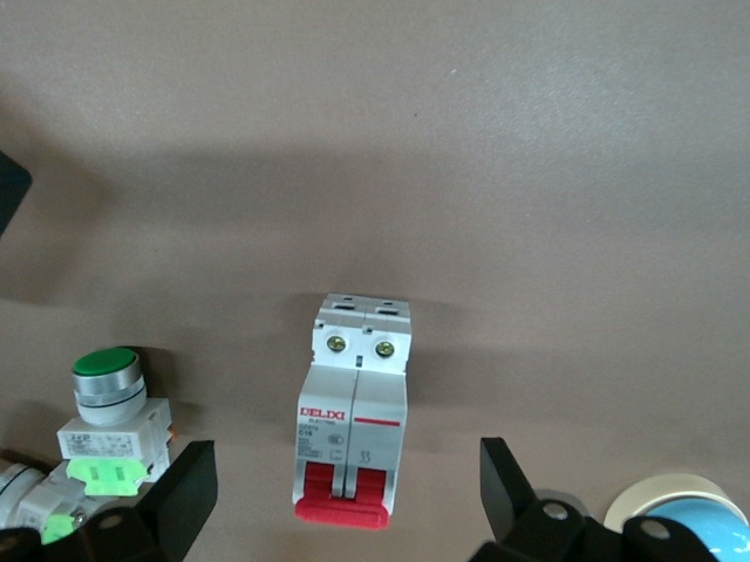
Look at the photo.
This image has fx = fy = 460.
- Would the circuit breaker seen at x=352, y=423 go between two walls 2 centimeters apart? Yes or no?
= No
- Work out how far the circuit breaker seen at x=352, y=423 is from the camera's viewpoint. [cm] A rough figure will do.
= 15
